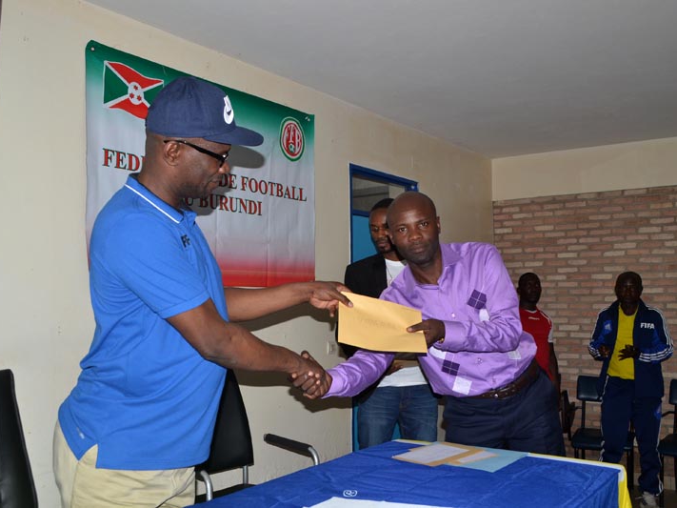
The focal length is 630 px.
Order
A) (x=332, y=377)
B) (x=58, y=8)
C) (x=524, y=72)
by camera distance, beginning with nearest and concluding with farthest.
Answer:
1. (x=332, y=377)
2. (x=58, y=8)
3. (x=524, y=72)

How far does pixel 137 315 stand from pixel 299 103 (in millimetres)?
3416

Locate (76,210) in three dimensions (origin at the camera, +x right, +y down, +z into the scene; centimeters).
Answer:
(-139, -23, 333)

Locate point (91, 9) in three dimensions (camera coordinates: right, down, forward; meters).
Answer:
(-1.36, -1.35, 3.46)

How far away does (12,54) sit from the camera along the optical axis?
3048 millimetres

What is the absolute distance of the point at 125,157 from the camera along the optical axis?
3.57 m

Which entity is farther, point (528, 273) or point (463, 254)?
point (528, 273)

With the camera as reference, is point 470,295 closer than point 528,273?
Yes

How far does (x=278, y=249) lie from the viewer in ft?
15.1

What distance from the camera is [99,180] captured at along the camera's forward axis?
3427mm

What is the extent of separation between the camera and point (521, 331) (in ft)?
8.83

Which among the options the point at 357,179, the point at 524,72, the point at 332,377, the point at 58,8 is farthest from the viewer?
the point at 357,179

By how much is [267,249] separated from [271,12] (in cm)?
161

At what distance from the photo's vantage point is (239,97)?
4.37m

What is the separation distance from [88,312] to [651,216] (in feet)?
20.8

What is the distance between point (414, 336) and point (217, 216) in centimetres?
211

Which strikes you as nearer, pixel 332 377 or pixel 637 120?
pixel 332 377

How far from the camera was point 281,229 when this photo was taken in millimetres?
4656

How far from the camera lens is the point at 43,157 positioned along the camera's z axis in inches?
125

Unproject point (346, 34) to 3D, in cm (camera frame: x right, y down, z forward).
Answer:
(5, -142, 407)

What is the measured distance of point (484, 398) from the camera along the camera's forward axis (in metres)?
2.67

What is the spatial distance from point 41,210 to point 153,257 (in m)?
1.71

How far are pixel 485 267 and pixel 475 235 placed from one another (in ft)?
16.8
